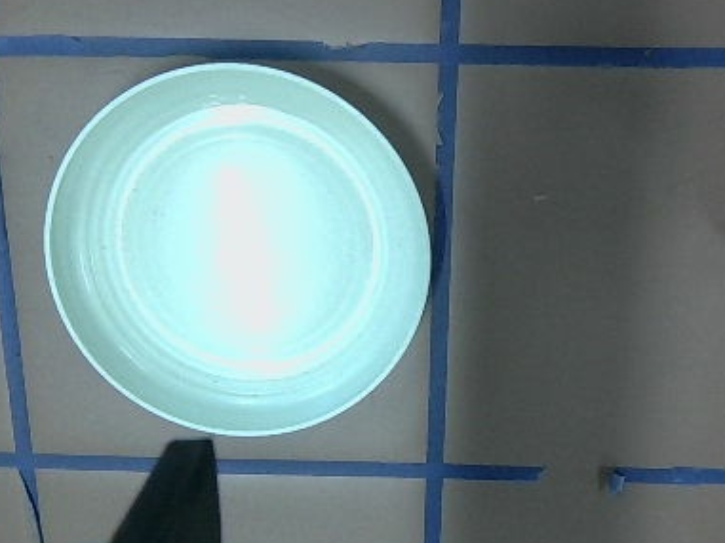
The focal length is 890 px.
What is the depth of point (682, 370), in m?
0.49
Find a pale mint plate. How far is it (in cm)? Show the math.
Pixel: (236, 231)
Edge pixels: (62, 162), (411, 337)
Span in the image = √((411 − 62)² + (337 − 162)²) = 390 px
True span ≈ 19.6 cm
Distance from the camera = focal length × true span / span in the image = 890 × 19.6 / 390 = 44.7 cm
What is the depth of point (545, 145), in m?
0.46
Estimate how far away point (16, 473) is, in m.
0.52
